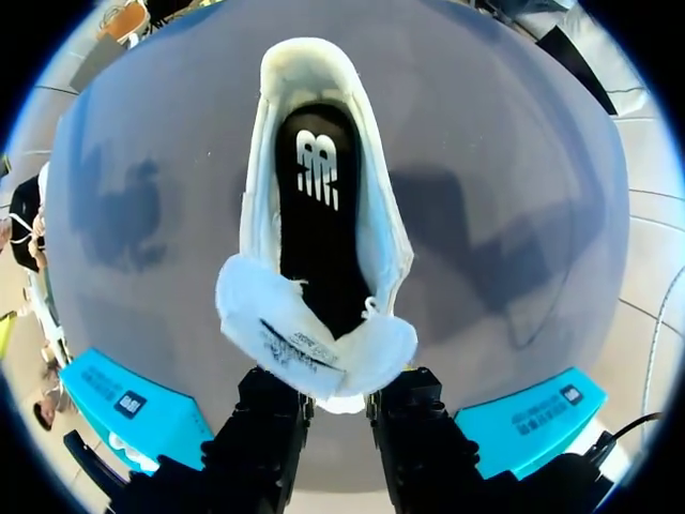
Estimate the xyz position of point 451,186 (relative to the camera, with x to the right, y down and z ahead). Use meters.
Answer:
(0.107, -0.073, 0.193)

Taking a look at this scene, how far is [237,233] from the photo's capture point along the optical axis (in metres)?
0.202

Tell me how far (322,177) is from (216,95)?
17.3 cm

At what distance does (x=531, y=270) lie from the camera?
0.211 meters

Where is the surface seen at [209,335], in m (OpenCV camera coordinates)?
(-0.155, 0.087, 0.225)

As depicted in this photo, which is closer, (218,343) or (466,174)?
(466,174)

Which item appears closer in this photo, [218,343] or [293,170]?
[293,170]

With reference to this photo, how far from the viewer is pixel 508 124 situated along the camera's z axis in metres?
0.175

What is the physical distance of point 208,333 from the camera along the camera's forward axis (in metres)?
0.224

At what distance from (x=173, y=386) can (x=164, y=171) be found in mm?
314

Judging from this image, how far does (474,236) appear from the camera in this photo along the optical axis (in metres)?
0.203

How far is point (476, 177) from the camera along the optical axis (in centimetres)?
19.0

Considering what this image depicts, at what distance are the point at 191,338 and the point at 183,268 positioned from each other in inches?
3.61

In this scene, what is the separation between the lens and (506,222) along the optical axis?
0.199 metres

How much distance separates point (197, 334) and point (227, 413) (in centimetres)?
14.4

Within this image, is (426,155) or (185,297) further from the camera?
(185,297)

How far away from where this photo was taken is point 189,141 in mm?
180
